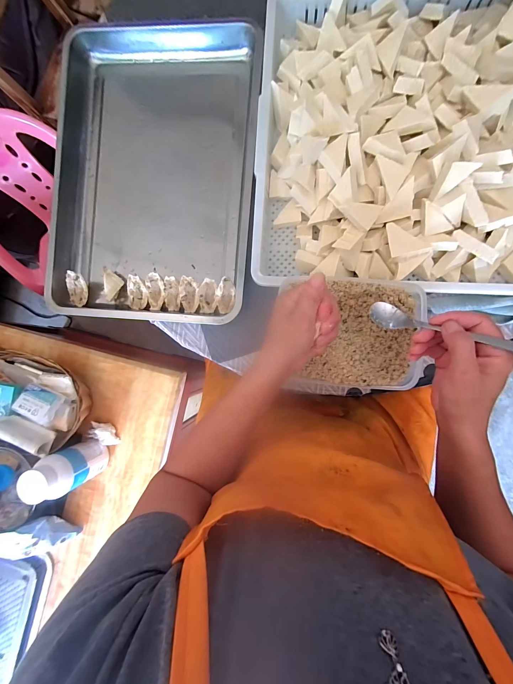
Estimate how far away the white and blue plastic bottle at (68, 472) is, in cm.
55.1
